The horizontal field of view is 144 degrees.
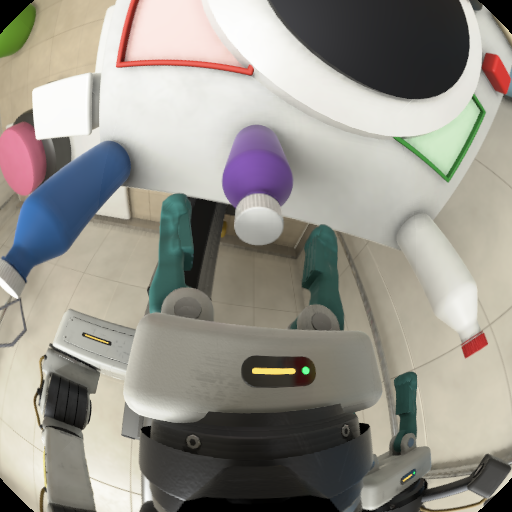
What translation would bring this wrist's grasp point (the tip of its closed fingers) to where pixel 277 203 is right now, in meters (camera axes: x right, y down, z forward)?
(0.016, -0.012, 0.004)

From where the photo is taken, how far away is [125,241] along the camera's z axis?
131.9 centimetres

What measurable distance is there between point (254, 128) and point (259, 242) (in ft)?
0.506

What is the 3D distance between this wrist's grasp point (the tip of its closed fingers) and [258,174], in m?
0.038

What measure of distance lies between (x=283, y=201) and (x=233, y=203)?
39 millimetres

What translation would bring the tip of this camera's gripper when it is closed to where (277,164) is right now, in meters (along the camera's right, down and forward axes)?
(0.018, -0.047, 0.019)

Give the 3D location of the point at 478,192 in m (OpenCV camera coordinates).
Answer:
(0.667, -0.190, 0.324)

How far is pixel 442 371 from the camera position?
357mm

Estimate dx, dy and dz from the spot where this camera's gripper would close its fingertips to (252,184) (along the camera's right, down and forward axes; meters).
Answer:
(0.000, -0.028, 0.011)

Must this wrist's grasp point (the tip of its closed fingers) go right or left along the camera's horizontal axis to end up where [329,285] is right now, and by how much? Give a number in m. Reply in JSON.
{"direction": "right", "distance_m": 0.037}

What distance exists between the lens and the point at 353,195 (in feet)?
0.978

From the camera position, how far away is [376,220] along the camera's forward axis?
1.093 ft

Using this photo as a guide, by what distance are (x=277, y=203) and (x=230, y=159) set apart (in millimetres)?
61

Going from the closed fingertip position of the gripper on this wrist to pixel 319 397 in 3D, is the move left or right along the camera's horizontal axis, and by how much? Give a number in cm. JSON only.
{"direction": "right", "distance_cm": 1.8}

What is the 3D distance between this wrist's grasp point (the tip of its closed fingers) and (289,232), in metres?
1.519

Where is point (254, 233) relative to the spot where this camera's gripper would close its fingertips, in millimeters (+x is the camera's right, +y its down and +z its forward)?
(1, 7, 3)

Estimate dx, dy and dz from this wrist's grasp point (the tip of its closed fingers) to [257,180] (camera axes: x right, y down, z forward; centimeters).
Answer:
(0.3, -3.1, 1.1)

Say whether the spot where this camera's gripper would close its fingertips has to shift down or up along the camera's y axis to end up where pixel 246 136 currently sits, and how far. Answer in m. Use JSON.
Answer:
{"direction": "up", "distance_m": 0.098}

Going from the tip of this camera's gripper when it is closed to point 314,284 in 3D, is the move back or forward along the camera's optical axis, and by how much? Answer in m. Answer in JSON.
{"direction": "back", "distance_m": 0.022}

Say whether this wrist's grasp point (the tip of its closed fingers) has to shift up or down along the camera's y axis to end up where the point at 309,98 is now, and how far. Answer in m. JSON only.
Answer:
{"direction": "up", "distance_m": 0.164}
